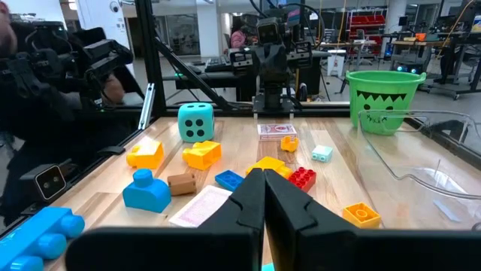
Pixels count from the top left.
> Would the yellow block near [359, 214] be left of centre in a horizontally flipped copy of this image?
yes
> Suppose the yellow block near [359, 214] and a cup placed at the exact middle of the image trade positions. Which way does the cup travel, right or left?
right
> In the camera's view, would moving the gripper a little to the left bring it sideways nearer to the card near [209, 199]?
yes
